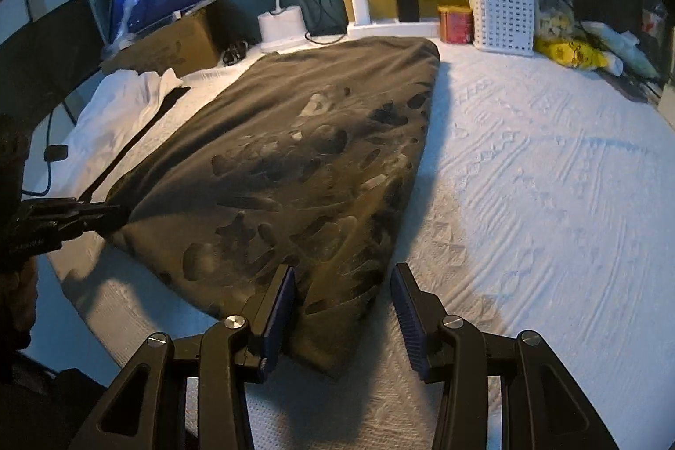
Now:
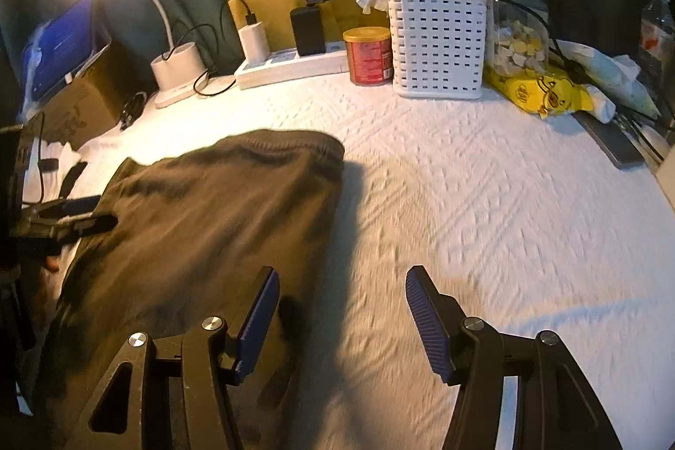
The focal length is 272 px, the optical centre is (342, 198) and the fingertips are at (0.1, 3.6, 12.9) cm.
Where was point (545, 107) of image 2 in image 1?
[575, 59]
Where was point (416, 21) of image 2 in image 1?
[493, 0]
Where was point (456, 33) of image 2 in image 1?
[517, 10]
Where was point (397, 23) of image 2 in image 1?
[480, 0]
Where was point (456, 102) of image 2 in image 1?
[517, 56]
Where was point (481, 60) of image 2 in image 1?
[532, 30]
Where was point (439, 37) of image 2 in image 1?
[506, 12]
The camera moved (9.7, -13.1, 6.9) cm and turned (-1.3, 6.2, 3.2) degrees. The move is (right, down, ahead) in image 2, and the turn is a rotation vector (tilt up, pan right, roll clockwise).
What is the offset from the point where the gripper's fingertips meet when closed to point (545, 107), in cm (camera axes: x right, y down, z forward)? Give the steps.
Match in image 1: (575, 59)
Lens distortion: too large to triangulate
Estimated depth ≈ 18.7 cm
Right of the camera ≈ 18.7 cm
Down from the camera ≈ -8.4 cm
Offset = (right, down, depth) − fingertips = (18.7, -8.4, 18.7) − (0.1, 3.6, 12.9) = (18.6, -12.0, 5.8) cm
If I closed now, would that point be between the fingertips? no
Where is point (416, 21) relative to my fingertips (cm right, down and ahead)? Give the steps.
Match in image 1: (493, 0)
Lens distortion: too large to triangulate
Estimated depth ≈ 19.9 cm
Right of the camera ≈ 6.7 cm
Down from the camera ≈ -15.9 cm
Offset = (right, down, depth) − fingertips = (6.7, -15.9, 19.9) − (0.1, 3.6, 12.9) = (6.6, -19.5, 7.0) cm
If I closed now, would that point be between the fingertips? no
